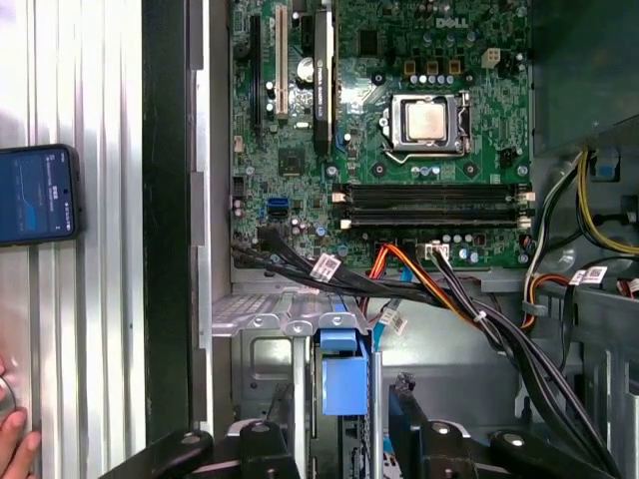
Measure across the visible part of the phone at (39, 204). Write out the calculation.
Physical size ~ 8.0 cm
Endpoints: (38, 146), (40, 243)
Size in pixels = sqrt((40 - 38)**2 + (243 - 146)**2) = 97 px
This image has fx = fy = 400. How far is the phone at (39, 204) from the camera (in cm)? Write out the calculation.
Distance = focal length * physical size / size in pixels = 400 * 8.0 / 97 = 33.0 cm
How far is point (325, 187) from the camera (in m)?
0.322
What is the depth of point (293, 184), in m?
0.321
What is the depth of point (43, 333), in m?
0.337
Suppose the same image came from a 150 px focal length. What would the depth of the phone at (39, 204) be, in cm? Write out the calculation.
Distance = focal length * physical size / size in pixels = 150 * 8.0 / 97 = 12.4 cm
